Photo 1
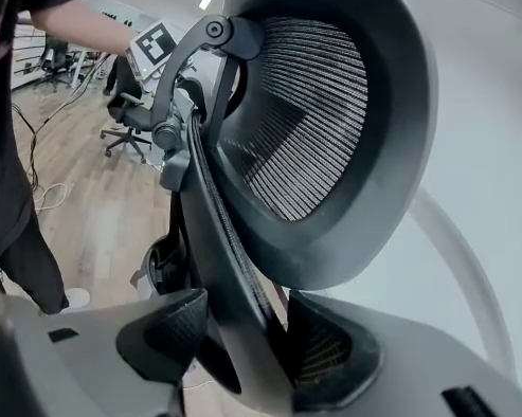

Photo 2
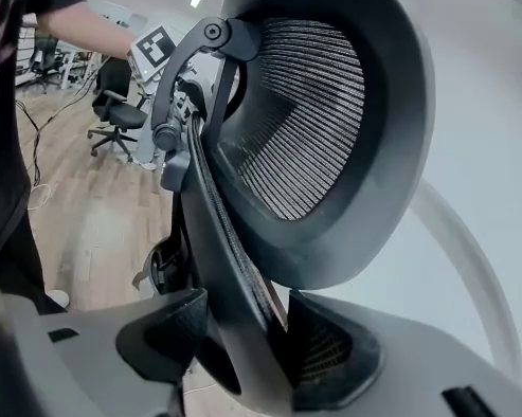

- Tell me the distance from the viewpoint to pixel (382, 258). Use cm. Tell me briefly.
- Pixel (382, 258) has a depth from the camera of 90.7 cm.
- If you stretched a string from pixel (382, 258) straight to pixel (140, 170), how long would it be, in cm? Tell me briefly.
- The distance of pixel (382, 258) from pixel (140, 170) is about 221.7 cm.
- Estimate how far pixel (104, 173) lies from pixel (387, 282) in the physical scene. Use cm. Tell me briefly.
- The 3D distance between pixel (387, 282) and pixel (104, 173) comes to 236.3 cm.
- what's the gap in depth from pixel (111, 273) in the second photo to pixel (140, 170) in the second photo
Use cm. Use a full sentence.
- Along the viewing axis, pixel (140, 170) in the second photo lies beyond pixel (111, 273) in the second photo by 68.9 cm.
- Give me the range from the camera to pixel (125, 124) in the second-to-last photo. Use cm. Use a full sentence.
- The estimated depth of pixel (125, 124) in the second-to-last photo from the camera is 114.7 cm.
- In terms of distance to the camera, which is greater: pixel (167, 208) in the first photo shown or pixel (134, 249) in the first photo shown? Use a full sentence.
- Checking pixel (167, 208) in the first photo shown against pixel (134, 249) in the first photo shown, the farther from the camera turns out to be pixel (167, 208) in the first photo shown.
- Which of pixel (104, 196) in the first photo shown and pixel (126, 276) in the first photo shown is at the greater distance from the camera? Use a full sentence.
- Given pixel (104, 196) in the first photo shown and pixel (126, 276) in the first photo shown, the farther one from the lens is pixel (104, 196) in the first photo shown.
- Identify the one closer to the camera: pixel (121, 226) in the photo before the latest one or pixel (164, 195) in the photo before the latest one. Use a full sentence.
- Looking at pixel (121, 226) in the photo before the latest one and pixel (164, 195) in the photo before the latest one, what sits nearer the lens is pixel (121, 226) in the photo before the latest one.
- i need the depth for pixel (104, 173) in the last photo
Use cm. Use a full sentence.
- The camera is separated from pixel (104, 173) in the last photo by 103.5 cm.
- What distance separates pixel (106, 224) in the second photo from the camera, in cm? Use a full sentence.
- The image puts pixel (106, 224) in the second photo at a depth of 82.4 cm.
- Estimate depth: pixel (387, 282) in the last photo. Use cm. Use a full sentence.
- The distance between the lens and pixel (387, 282) in the last photo is 85.2 cm.
